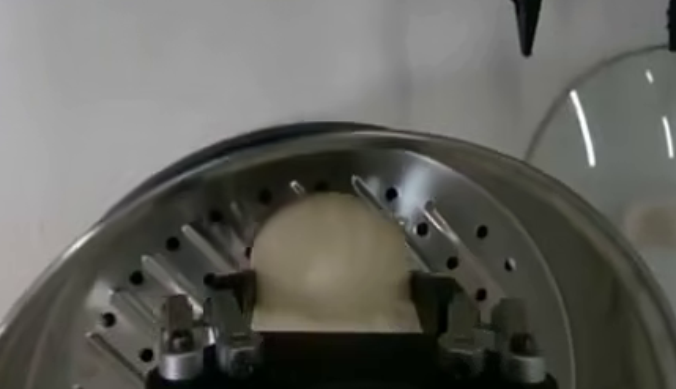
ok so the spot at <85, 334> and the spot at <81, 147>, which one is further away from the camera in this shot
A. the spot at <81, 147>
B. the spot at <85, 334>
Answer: A.
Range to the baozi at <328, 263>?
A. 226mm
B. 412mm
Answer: A.
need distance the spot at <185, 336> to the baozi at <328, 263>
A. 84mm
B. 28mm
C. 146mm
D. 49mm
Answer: A.
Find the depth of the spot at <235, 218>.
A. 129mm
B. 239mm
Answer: B.
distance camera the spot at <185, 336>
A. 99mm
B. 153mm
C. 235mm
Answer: B.
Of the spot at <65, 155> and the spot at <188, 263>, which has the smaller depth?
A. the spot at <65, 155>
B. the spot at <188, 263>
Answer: B.
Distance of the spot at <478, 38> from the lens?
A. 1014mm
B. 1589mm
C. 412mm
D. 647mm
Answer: C.
